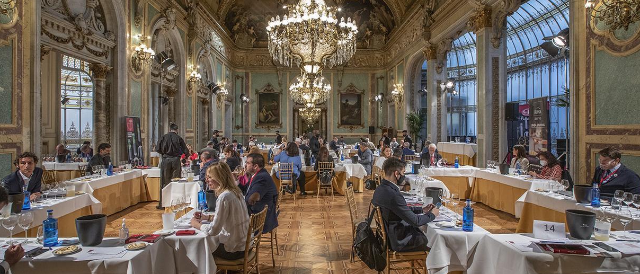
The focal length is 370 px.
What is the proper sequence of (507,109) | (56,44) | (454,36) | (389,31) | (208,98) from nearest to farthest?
(56,44) → (507,109) → (454,36) → (208,98) → (389,31)

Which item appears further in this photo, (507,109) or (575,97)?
(507,109)

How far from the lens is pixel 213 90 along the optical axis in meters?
17.3

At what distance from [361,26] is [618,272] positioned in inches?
846

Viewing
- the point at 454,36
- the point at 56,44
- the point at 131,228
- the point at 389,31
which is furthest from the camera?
the point at 389,31

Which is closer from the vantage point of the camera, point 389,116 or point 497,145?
point 497,145

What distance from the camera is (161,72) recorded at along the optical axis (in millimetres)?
11792

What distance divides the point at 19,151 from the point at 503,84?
36.6 feet

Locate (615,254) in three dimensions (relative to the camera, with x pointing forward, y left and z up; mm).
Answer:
(2542, -2031, -805)

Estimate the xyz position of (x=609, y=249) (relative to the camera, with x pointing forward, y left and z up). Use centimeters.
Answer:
(261, -204, -80)

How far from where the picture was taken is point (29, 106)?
659 centimetres

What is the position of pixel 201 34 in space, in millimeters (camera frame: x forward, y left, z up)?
(15561, 5004, 4304)

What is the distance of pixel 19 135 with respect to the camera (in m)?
6.39

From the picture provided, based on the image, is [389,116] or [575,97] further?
[389,116]

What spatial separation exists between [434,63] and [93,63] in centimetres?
1171

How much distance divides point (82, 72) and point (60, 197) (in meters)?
14.1

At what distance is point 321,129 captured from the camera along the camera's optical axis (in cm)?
2420

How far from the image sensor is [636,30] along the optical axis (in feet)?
18.5

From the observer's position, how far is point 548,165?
6187mm

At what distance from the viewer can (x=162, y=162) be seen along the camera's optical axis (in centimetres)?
772

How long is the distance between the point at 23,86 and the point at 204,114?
11.4 m

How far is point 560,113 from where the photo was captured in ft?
52.3

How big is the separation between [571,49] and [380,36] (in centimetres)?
1643
